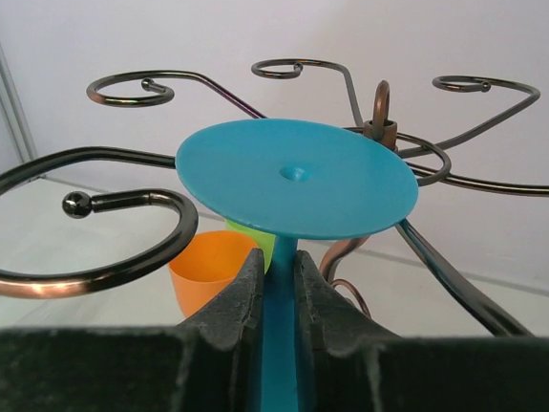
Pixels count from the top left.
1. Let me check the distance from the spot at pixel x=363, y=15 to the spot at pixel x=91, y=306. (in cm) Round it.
Close to 54 centimeters.
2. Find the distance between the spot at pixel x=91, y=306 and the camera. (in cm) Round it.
About 52 centimeters from the camera.
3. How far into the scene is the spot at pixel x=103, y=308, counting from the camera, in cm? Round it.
52 centimeters, roughly.
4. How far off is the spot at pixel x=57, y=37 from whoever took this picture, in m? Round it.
Its depth is about 0.72 meters.
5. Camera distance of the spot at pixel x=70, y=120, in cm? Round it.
That's 81 centimeters.
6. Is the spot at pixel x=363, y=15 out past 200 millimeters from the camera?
Yes
